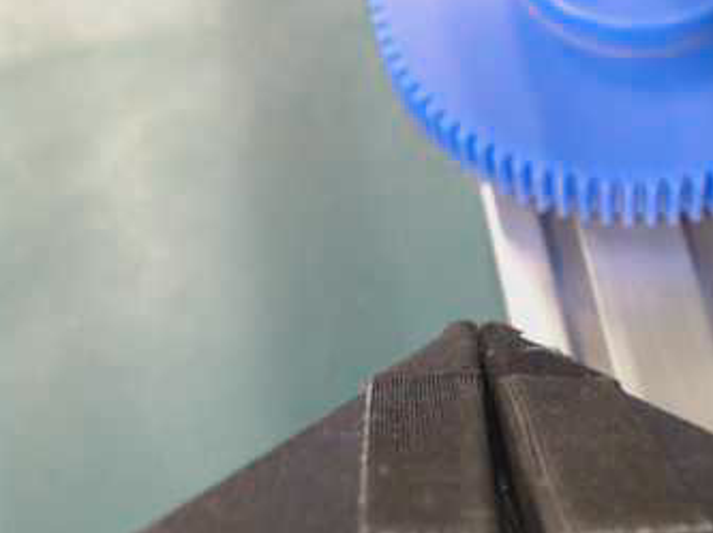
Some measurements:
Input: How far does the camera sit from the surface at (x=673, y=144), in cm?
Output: 29 cm.
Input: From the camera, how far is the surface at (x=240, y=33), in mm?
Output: 411 mm.
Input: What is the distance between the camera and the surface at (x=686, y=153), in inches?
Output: 11 in.
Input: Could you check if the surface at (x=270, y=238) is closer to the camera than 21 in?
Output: Yep.
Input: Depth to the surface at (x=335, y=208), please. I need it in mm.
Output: 378 mm.
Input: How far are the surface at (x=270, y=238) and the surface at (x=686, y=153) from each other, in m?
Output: 0.13 m.
